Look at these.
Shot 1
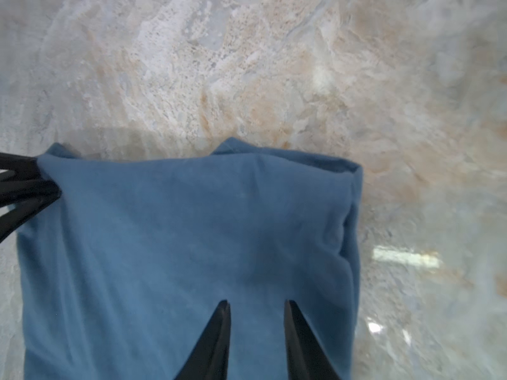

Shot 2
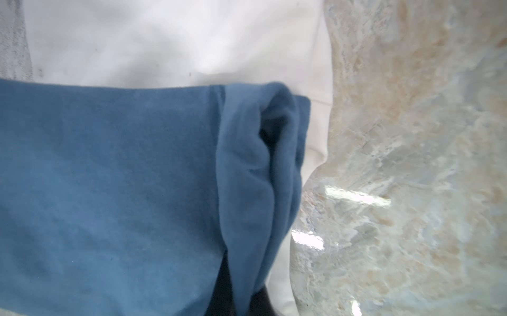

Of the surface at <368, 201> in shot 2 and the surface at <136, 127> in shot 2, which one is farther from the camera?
the surface at <368, 201> in shot 2
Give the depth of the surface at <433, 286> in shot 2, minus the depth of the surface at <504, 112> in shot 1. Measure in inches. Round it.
2 inches
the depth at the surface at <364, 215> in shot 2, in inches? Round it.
roughly 5 inches
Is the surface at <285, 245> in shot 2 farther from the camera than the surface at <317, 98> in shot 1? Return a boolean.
true
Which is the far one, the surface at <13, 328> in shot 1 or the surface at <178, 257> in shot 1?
the surface at <13, 328> in shot 1
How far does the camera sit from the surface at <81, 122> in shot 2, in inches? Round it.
roughly 4 inches
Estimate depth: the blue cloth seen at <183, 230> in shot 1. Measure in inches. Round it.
roughly 5 inches
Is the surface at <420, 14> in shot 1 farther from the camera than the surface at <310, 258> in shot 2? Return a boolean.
false
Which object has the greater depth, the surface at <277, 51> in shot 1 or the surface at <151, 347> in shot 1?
the surface at <151, 347> in shot 1
